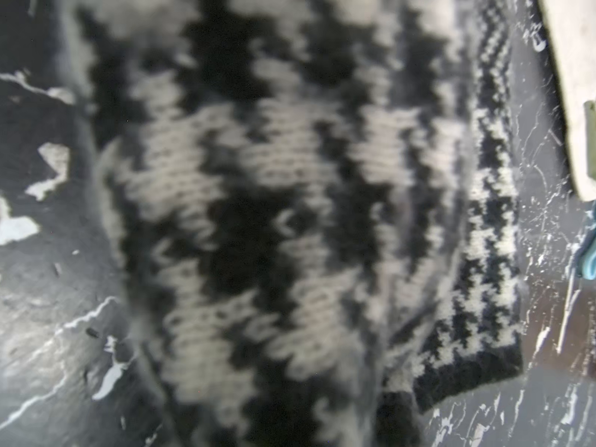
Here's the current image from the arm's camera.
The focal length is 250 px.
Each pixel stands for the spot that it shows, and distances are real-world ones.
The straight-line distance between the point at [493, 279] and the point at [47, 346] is 172 mm.
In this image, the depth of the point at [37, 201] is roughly 67 mm.
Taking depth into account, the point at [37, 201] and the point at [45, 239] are 10 mm apart.
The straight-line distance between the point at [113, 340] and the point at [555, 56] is 339 mm.
